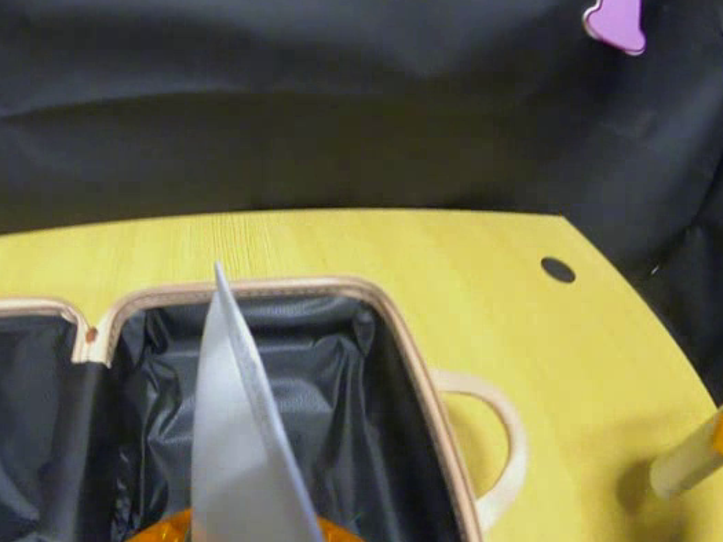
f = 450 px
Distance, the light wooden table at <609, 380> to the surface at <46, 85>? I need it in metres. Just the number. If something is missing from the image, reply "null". 0.671
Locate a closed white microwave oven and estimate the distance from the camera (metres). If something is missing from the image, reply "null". null
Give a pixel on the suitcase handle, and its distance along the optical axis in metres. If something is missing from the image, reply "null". <499, 449>, 0.321 meters
